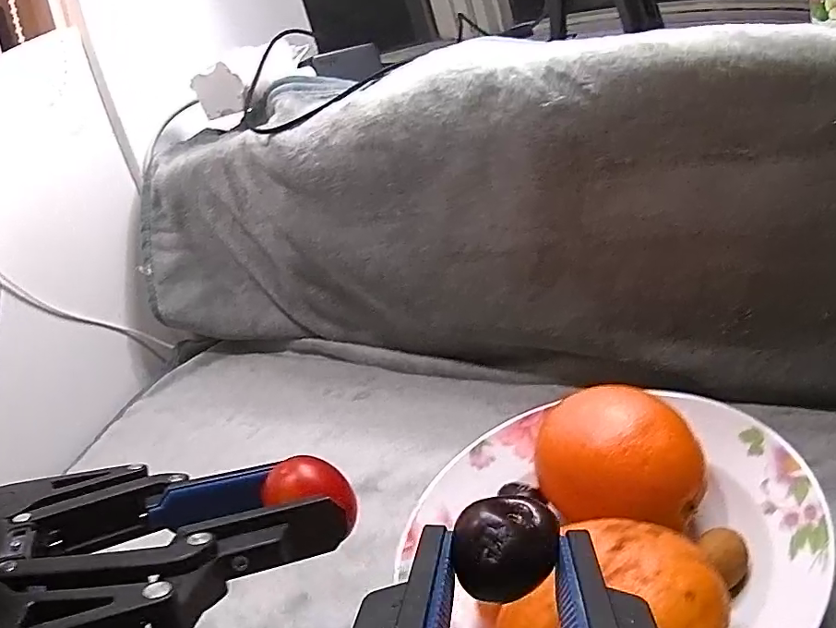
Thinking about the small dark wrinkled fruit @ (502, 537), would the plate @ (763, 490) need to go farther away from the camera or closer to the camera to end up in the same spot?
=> closer
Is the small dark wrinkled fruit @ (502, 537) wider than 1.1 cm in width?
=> Yes
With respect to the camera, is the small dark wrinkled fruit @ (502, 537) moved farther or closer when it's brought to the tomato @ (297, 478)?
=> farther
